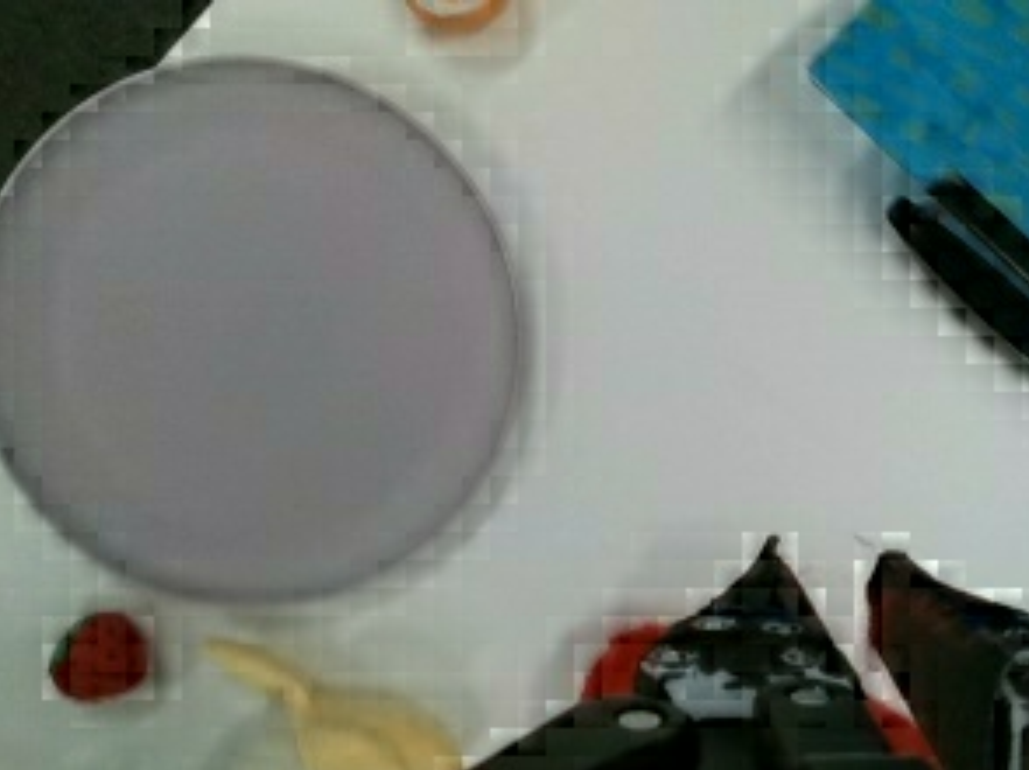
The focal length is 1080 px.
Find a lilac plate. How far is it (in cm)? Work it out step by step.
Location: (243, 323)
Opposite edges: (47, 134), (443, 530)
Size in pixels = √((443 − 47)² + (530 − 134)²) = 560 px
Real size ≈ 24.6 cm
Depth = focal length × real size / size in pixels = 1080 × 24.6 / 560 = 47.4 cm
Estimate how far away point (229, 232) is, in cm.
47.9
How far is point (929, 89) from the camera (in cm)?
49.3
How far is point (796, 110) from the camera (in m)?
0.50
